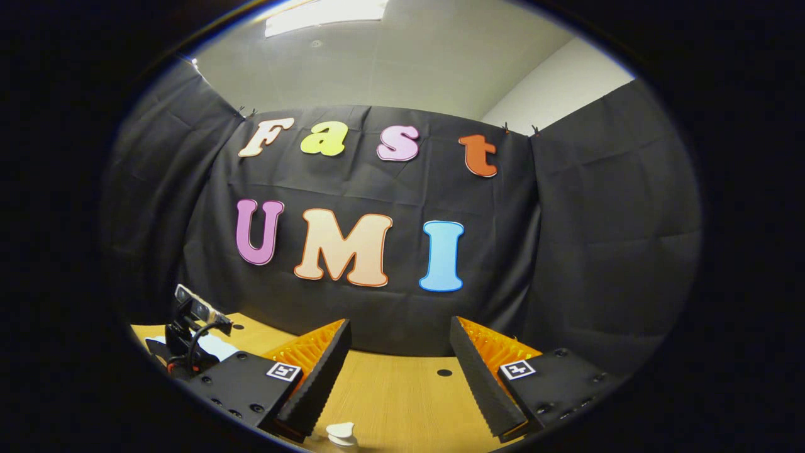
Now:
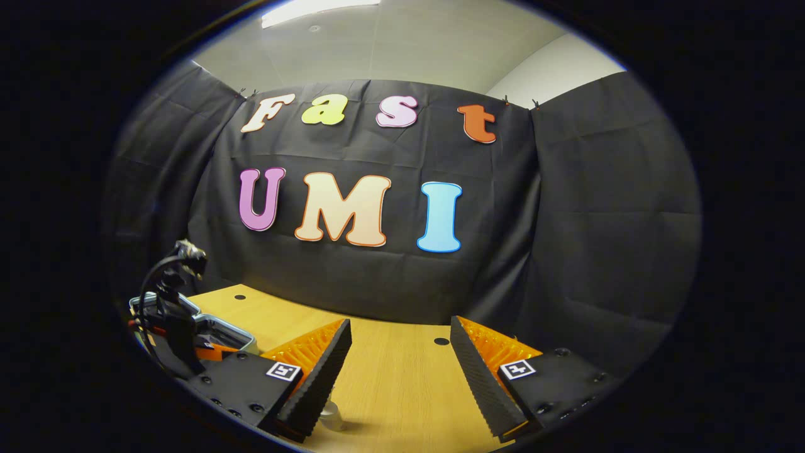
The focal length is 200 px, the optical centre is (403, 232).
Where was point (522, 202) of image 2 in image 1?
[523, 236]
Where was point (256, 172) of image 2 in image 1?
[254, 203]
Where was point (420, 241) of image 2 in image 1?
[422, 281]
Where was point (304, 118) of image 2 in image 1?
[303, 147]
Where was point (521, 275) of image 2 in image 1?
[521, 307]
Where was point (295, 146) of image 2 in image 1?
[294, 178]
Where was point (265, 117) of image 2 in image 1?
[263, 142]
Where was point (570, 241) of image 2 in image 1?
[570, 274]
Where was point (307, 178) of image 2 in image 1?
[306, 215]
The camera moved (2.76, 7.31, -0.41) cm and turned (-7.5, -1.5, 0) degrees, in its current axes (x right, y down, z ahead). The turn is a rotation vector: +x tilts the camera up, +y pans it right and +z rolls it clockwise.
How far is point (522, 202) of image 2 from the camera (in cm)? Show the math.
Same point in image 1: (523, 236)
Lens distortion: too large to triangulate
Depth by eye ≈ 79.9 cm
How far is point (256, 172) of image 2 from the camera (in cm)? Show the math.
Same point in image 1: (254, 203)
Lens distortion: too large to triangulate
Depth by eye ≈ 70.9 cm
